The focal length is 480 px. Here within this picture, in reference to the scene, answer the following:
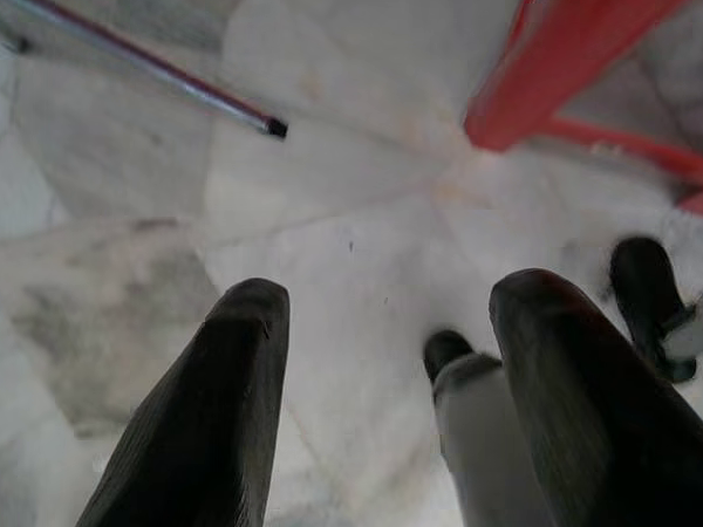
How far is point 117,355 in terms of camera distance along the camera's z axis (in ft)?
2.209

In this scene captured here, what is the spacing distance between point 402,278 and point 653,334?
311 mm

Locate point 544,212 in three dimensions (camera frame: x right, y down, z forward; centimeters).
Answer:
(25.1, -6.6, 60.9)

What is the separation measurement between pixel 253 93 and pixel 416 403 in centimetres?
46.9

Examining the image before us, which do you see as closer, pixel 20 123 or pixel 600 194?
pixel 600 194

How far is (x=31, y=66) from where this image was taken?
0.678m

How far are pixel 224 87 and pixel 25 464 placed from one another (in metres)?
0.616

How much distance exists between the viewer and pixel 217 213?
64.9cm

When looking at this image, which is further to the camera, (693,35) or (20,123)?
(20,123)

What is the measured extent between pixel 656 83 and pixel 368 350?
0.495m

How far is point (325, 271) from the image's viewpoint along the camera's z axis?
639mm

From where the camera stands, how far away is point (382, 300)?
63.3cm

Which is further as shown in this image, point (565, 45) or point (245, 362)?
point (565, 45)

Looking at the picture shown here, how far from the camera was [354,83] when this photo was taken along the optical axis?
62.3cm

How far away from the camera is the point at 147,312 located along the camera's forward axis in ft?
2.185

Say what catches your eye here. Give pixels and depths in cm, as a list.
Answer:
- red stool leg [553, 55]: 36.7 cm
- marble floor [330, 196]: 63.3 cm
- metal rack pole [156, 68]: 50.0 cm

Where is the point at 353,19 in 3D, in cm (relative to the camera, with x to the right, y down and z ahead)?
(0.3, -32.0, 62.1)

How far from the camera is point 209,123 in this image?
64.5cm
